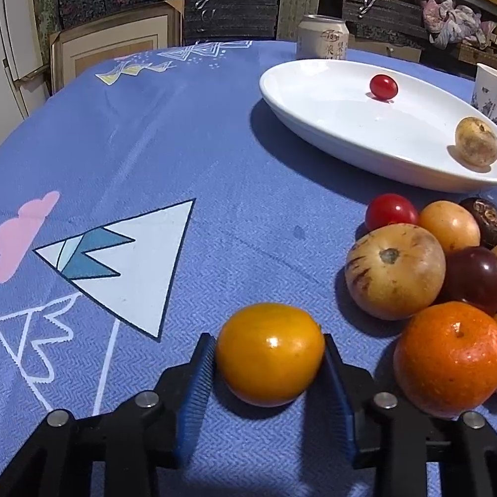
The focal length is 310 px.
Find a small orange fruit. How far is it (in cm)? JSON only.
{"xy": [270, 347], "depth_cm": 9.7}
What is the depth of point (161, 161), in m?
0.211
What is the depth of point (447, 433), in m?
0.062
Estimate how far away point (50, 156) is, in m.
0.226
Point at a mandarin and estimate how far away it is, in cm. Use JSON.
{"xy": [449, 356], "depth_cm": 8.9}
